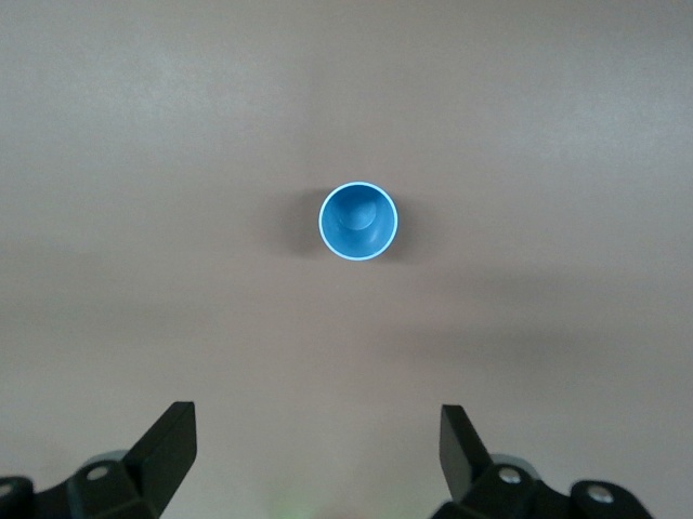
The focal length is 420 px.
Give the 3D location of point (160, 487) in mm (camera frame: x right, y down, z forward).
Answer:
(-56, 67, 122)

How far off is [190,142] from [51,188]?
18.4 cm

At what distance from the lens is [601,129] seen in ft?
1.62

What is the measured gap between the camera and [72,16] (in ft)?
1.53

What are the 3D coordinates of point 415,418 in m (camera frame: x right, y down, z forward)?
(0.092, 0.220, 0.581)

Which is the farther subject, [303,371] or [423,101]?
[303,371]

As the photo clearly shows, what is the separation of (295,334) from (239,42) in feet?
1.18

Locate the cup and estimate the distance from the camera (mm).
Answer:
(358,221), 516 mm

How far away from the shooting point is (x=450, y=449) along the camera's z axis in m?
0.13

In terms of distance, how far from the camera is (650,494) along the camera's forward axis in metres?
0.61

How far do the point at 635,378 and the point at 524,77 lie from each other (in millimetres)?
427

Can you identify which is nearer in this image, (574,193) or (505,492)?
(505,492)

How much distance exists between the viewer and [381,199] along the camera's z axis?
0.48 meters

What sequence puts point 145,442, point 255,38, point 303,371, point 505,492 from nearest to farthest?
point 505,492
point 145,442
point 255,38
point 303,371

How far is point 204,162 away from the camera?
50.3cm

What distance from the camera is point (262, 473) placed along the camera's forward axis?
1.975 feet

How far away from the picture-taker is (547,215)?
1.696 feet

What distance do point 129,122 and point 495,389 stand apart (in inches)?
22.73
